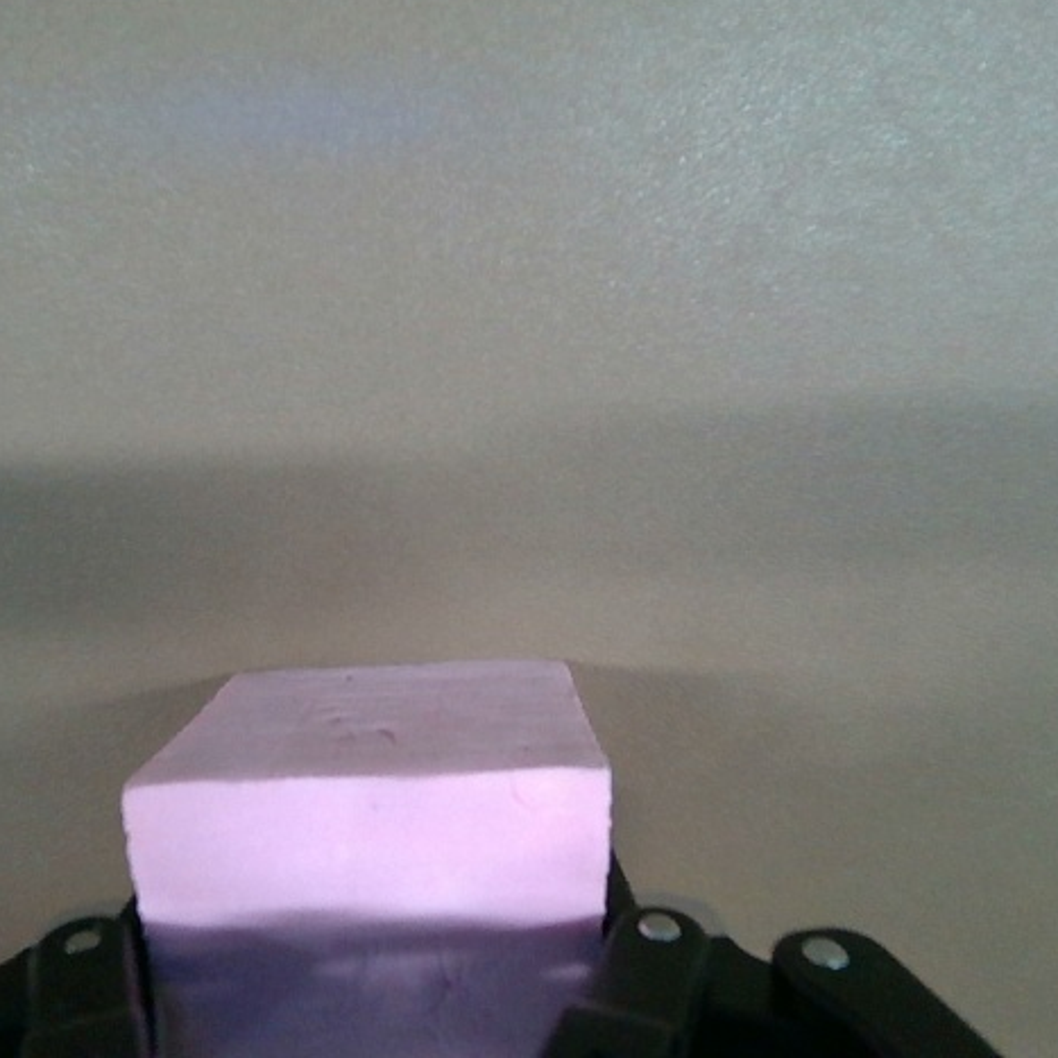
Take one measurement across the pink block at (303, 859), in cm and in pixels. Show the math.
Physical size: about 5.9 cm
Edge pixels: (130, 859), (608, 859)
Apparent size = 608 - 130 = 478 px
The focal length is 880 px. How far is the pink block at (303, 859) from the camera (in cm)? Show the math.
Distance from the camera = focal length * physical size / apparent size = 880 * 5.9 / 478 = 10.9 cm
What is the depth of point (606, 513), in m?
0.161
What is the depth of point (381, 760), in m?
0.111
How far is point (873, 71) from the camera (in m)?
0.145
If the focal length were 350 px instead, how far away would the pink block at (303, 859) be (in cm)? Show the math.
Distance from the camera = focal length * physical size / apparent size = 350 * 5.9 / 478 = 4.3 cm
